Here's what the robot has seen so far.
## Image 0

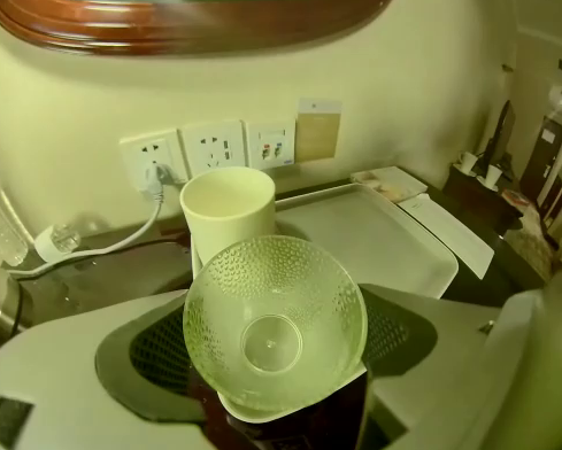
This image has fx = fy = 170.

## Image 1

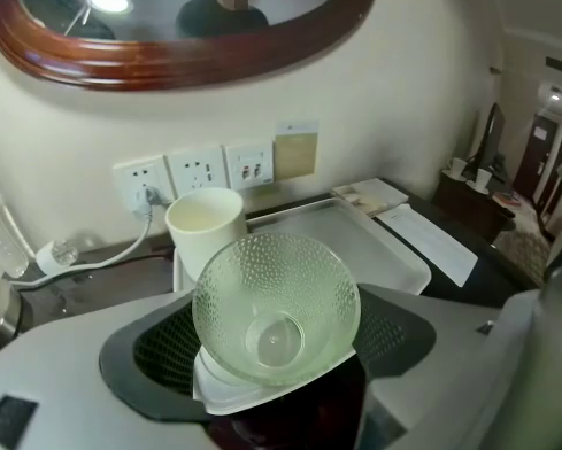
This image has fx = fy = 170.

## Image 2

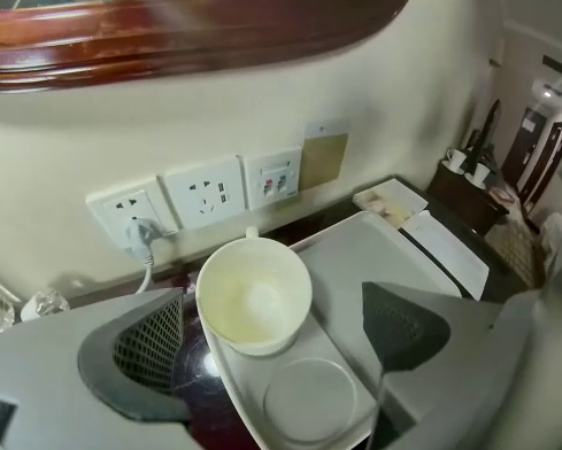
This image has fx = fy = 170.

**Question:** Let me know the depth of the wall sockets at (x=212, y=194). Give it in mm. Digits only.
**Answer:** 206

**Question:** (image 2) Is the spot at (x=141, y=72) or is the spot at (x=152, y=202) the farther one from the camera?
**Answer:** spot at (x=152, y=202)

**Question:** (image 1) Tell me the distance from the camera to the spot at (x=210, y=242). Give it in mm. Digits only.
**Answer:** 155

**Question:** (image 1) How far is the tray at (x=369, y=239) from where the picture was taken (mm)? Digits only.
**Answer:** 280

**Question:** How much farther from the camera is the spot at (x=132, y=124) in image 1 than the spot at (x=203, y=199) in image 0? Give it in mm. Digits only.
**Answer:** 31

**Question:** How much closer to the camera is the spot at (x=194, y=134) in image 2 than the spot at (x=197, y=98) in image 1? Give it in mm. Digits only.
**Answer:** 50

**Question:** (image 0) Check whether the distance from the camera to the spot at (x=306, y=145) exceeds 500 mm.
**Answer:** No.

